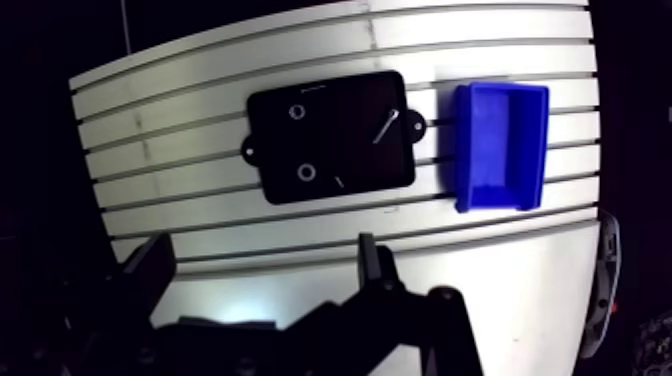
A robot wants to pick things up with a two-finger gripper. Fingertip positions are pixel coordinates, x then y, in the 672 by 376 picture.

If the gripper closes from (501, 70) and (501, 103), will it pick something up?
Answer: Yes

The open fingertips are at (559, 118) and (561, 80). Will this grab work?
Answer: No

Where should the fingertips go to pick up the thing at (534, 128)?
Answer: [[516, 144], [548, 161]]

